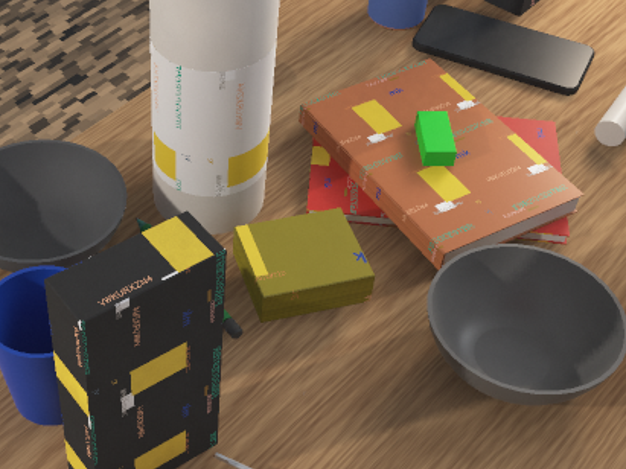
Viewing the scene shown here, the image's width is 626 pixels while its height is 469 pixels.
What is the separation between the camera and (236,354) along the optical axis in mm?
781

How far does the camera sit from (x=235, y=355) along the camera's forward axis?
78.0 centimetres

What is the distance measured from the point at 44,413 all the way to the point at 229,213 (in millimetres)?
222

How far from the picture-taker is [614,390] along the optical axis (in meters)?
0.79

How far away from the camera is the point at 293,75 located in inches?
39.69

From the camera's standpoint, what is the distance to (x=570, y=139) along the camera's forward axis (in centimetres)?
97.5

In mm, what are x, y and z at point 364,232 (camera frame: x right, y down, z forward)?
(39, -2, 877)

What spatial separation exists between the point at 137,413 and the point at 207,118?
0.765 ft

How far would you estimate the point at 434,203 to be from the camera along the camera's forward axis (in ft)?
2.84

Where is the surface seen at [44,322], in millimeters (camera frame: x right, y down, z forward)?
(-178, 58, 732)

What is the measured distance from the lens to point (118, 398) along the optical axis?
2.019 ft

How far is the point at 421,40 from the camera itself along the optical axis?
104.5 centimetres
